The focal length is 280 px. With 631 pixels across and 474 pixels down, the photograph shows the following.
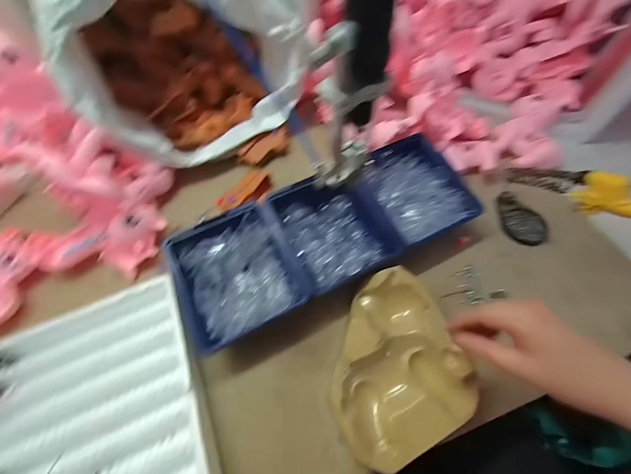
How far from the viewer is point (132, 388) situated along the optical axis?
346 millimetres

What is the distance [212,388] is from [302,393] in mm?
109

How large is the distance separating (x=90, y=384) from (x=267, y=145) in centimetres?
43.9

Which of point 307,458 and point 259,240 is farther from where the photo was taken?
point 259,240

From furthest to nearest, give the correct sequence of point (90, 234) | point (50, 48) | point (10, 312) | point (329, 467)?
1. point (90, 234)
2. point (10, 312)
3. point (50, 48)
4. point (329, 467)

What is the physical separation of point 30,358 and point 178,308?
0.180 metres

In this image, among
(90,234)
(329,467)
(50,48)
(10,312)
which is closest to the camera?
(329,467)

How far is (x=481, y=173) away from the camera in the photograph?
1.623 feet

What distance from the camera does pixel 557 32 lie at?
600 mm

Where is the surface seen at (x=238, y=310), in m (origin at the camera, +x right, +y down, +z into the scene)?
(-0.101, 0.097, 0.371)

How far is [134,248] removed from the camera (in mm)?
426

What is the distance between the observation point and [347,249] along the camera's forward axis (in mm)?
415

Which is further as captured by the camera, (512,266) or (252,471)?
(512,266)

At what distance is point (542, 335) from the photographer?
0.718 ft

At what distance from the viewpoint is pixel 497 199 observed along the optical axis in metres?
0.482

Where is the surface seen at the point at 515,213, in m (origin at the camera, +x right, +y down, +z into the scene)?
(0.329, -0.038, 0.466)

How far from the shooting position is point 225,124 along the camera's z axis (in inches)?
21.18

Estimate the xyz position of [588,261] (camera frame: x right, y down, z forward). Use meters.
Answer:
(0.397, 0.036, 0.412)

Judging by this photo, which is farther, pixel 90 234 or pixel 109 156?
pixel 90 234

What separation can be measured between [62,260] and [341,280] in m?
0.426

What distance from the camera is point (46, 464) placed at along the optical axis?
292 millimetres

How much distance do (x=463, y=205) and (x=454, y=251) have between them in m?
0.076

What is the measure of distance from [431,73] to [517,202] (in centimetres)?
29.0
